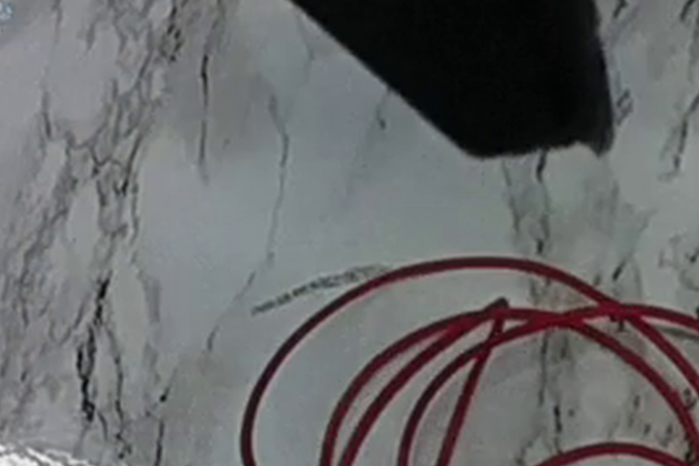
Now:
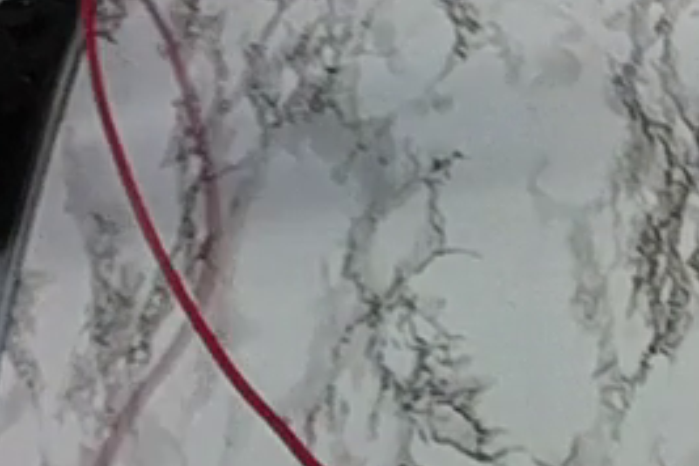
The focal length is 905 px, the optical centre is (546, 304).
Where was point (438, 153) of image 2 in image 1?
out of view
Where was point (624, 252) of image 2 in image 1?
out of view
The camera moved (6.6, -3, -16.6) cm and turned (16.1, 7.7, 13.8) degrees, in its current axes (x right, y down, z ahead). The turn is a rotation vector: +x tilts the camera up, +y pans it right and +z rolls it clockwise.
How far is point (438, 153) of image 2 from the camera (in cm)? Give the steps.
Match in image 1: out of view, so can't triangulate
Estimated depth ≈ 40.6 cm
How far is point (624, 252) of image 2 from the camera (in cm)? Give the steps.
Match in image 1: out of view, so can't triangulate
Estimated depth ≈ 37.1 cm
